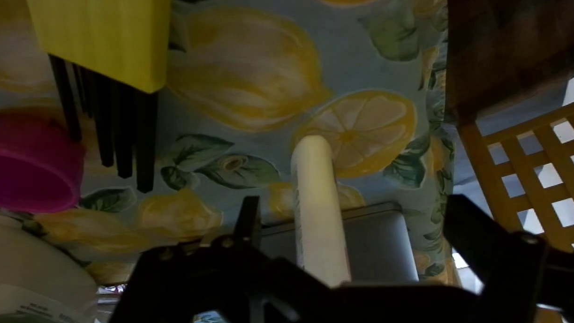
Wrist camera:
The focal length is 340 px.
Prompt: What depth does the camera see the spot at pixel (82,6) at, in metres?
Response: That's 0.127 metres.

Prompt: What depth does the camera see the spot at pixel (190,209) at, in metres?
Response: Its depth is about 0.275 metres.

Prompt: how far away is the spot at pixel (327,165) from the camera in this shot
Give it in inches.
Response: I'd estimate 8.1 inches.

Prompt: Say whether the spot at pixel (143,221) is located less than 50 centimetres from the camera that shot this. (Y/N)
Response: Y

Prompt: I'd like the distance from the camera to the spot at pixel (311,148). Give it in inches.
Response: About 8.1 inches from the camera.

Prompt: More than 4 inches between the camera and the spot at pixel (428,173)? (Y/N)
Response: Y

